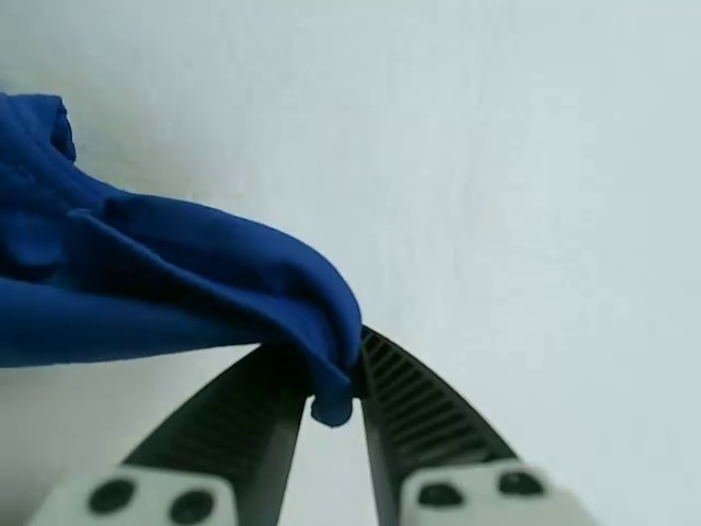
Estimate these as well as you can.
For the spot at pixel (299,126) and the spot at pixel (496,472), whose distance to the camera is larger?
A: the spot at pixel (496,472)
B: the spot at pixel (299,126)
B
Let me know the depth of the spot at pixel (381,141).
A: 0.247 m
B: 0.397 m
A
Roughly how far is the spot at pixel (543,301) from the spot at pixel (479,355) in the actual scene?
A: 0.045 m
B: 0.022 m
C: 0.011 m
A
